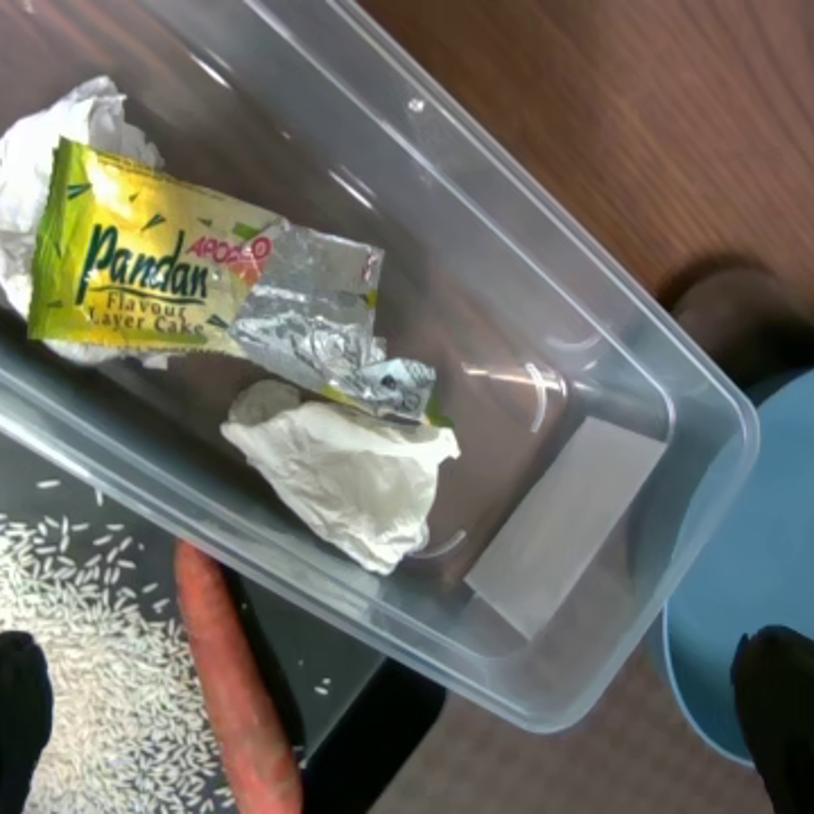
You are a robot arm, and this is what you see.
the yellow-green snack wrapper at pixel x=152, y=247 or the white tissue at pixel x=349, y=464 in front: the yellow-green snack wrapper
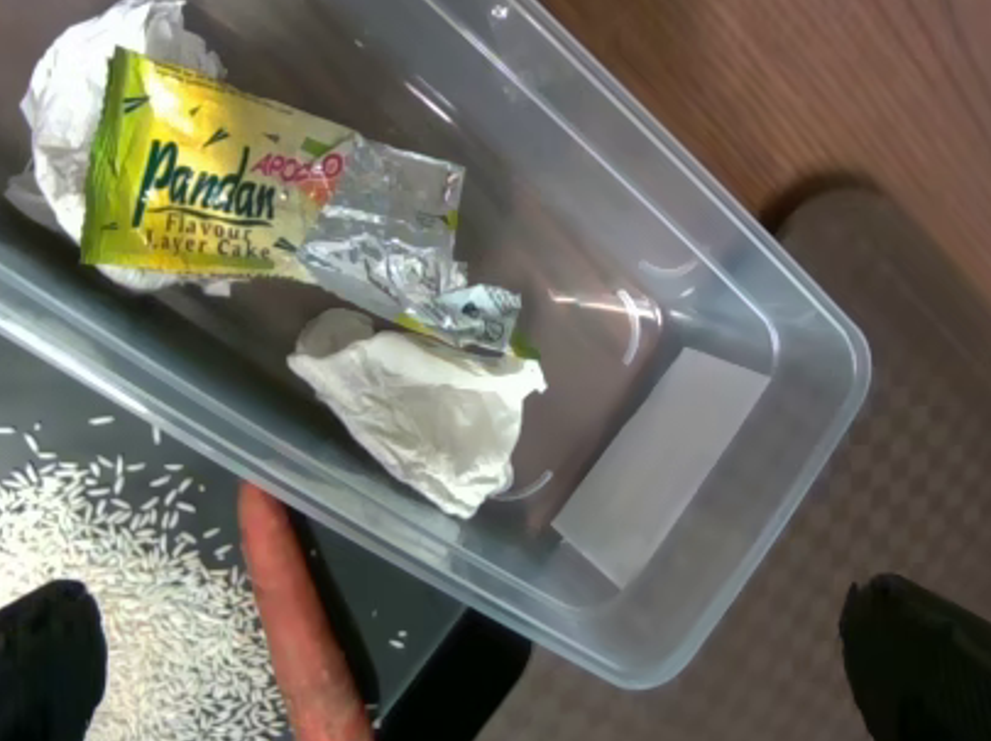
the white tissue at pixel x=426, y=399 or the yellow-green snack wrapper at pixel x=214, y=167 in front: the yellow-green snack wrapper
